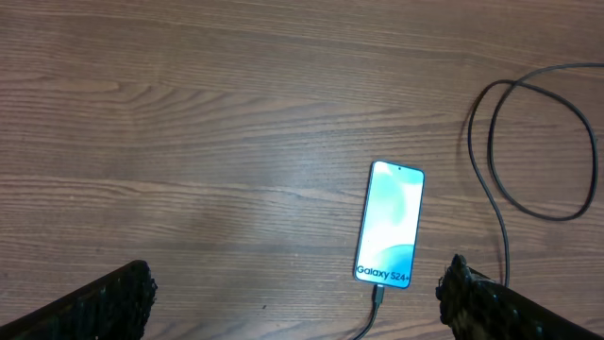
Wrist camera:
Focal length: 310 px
Query: Lateral offset, tool tip to the phone located at (394, 190)? Report lengths in cm. Number only. Positive means left.
Result: -12.3
Query: How much does the wrist need to advance for the fingertips to be even with the phone located at (394, 190)? Report lengths in cm. Number only.
Result: 28.5
